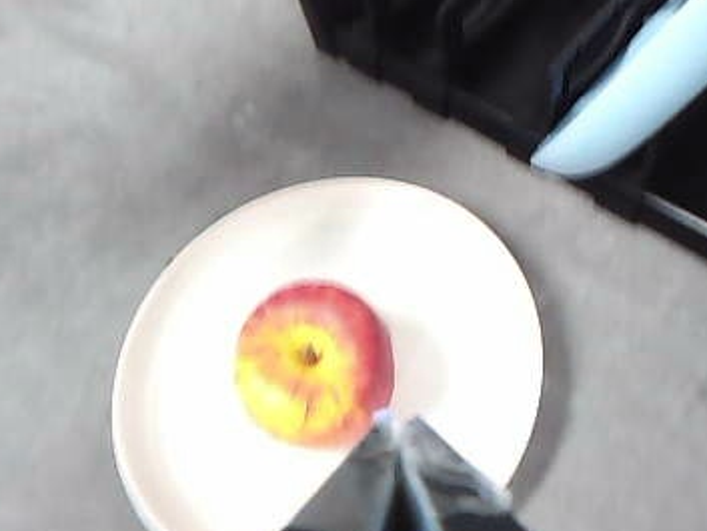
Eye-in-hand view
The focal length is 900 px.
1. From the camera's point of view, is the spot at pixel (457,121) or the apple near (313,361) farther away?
I think the spot at pixel (457,121).
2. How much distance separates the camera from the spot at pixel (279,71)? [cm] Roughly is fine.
The camera is 54 centimetres from the spot at pixel (279,71).
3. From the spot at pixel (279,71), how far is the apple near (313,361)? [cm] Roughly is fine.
About 23 centimetres apart.
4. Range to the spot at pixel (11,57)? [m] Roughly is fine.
Looks like 0.60 metres.
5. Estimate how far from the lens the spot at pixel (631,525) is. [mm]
Around 370 millimetres.
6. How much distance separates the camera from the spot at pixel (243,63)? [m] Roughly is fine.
That's 0.55 metres.
